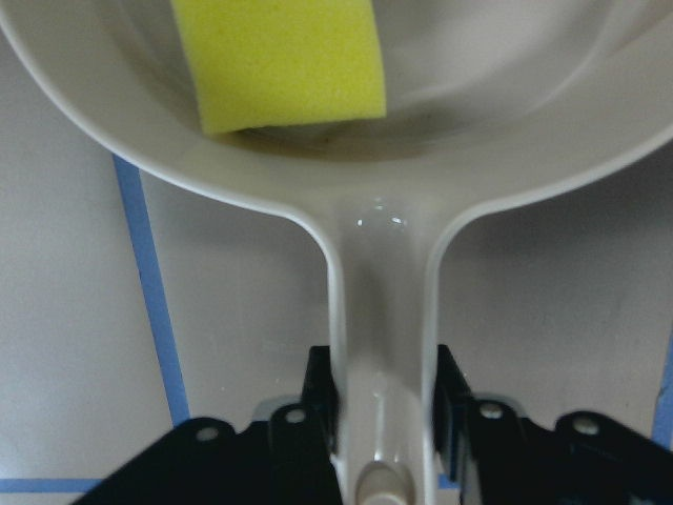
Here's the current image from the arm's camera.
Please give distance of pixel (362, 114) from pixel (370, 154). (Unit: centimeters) I'd say 1.9 cm.
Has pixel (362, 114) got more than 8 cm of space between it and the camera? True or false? True.
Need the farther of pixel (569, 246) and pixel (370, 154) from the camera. Pixel (569, 246), by depth.
